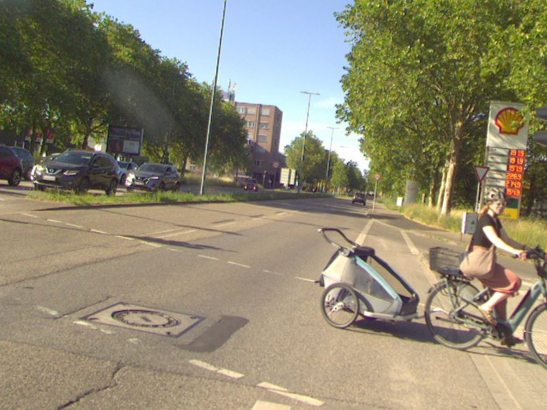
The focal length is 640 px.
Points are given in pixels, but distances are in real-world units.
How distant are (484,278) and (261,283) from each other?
3779mm

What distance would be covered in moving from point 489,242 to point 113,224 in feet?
33.2

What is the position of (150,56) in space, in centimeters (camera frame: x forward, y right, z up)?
(7696, -1494, 1742)

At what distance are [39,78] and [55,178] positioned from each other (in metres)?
31.2

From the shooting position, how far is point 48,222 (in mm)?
13213

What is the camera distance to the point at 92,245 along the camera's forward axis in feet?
35.8

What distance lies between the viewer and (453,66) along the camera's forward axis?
30.5 metres

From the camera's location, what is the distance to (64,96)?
174 ft

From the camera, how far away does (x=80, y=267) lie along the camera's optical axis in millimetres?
8657

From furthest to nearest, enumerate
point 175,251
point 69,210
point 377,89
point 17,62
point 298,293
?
point 17,62 → point 377,89 → point 69,210 → point 175,251 → point 298,293

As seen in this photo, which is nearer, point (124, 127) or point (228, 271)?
point (228, 271)

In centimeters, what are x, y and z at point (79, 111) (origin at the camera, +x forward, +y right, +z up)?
(6396, -1949, 902)

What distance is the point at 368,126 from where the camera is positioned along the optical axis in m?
49.6

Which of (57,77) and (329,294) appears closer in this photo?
(329,294)

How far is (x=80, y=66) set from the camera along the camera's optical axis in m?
60.2

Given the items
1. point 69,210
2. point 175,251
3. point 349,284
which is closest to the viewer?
point 349,284

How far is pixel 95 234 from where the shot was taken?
12.4 meters

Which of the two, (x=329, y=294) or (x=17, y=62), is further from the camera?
(x=17, y=62)

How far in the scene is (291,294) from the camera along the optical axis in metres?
8.88

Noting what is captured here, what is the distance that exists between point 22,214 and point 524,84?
21287 mm

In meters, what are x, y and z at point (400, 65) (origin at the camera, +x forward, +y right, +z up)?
(31.27, 6.28, 6.67)

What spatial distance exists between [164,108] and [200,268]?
6609cm

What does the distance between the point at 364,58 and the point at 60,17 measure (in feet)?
98.0
